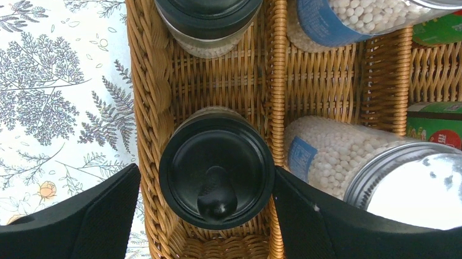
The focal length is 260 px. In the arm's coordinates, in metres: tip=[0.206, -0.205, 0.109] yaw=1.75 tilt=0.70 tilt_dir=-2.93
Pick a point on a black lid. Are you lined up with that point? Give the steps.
Black lid: at (216, 163)
Spot straight below the gripper: (206, 170)
Error right in the picture ≈ 0.006 m
Error up in the picture ≈ 0.010 m
Picture right, in the arm's axes = (cos(yaw), sin(yaw)) = (cos(1.75), sin(1.75)) = (-0.178, 0.984)
Picture up, in the arm's axes = (-sin(yaw), cos(yaw)) = (-0.984, -0.178)
Move = error right × picture right + error up × picture up = 0.006 × (-0.178, 0.984) + 0.010 × (-0.984, -0.178) = (-0.011, 0.004) m
Goal = tip + move = (0.206, -0.205) + (-0.011, 0.004) = (0.195, -0.201) m
Length of the move = √((-0.011)² + 0.004²) = 0.012 m
Lined up (within 0.02 m)? 0.012 < 0.02, so yes
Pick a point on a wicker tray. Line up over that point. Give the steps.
Wicker tray: at (280, 83)
Spot straight below the gripper: (206, 170)
Error right in the picture ≈ 0.050 m
Error up in the picture ≈ 0.049 m
Picture right, in the arm's axes = (cos(yaw), sin(yaw)) = (cos(1.75), sin(1.75)) = (-0.178, 0.984)
Picture up, in the arm's axes = (-sin(yaw), cos(yaw)) = (-0.984, -0.178)
Move = error right × picture right + error up × picture up = 0.050 × (-0.178, 0.984) + 0.049 × (-0.984, -0.178) = (-0.057, 0.040) m
Goal = tip + move = (0.206, -0.205) + (-0.057, 0.040) = (0.149, -0.165) m
Length of the move = √((-0.057)² + 0.040²) = 0.070 m
Lined up to begin with (within 0.02 m)? 0.070 ≥ 0.02, so no
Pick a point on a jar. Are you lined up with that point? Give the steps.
Jar: at (343, 15)
Spot straight below the gripper: (206, 170)
Error right in the picture ≈ 0.071 m
Error up in the picture ≈ 0.083 m
Picture right, in the arm's axes = (cos(yaw), sin(yaw)) = (cos(1.75), sin(1.75)) = (-0.178, 0.984)
Picture up, in the arm's axes = (-sin(yaw), cos(yaw)) = (-0.984, -0.178)
Move = error right × picture right + error up × picture up = 0.071 × (-0.178, 0.984) + 0.083 × (-0.984, -0.178) = (-0.094, 0.055) m
Goal = tip + move = (0.206, -0.205) + (-0.094, 0.055) = (0.112, -0.150) m
Length of the move = √((-0.094)² + 0.055²) = 0.109 m
Lined up (within 0.02 m)? 0.109 ≥ 0.02, so no
